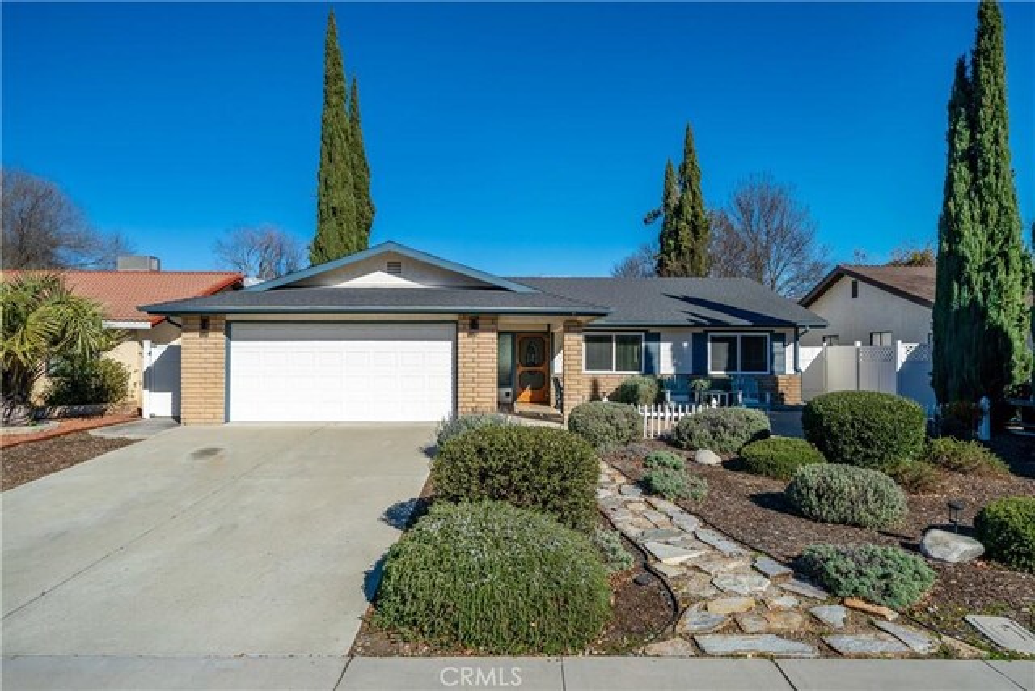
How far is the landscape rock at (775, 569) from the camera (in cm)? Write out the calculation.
Edges: (755, 557), (788, 576)
Actual size ≈ 30.6 cm
Size in pixels = √((788 - 755)² + (576 - 557)²) = 38 px
Focal length ≈ 560 px
Depth = focal length × actual size / size in pixels = 560 × 30.6 / 38 = 450.9 cm
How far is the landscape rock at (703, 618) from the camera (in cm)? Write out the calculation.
Edges: (677, 628), (728, 619)
Actual size ≈ 34.4 cm
Size in pixels = √((728 - 677)² + (628 - 619)²) = 52 px
Depth = focal length × actual size / size in pixels = 560 × 34.4 / 52 = 370.5 cm
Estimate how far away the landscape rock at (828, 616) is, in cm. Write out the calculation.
Edges: (809, 611), (846, 611)
Actual size ≈ 25.8 cm
Size in pixels = 846 - 809 = 37 px
Depth = focal length × actual size / size in pixels = 560 × 25.8 / 37 = 390.5 cm
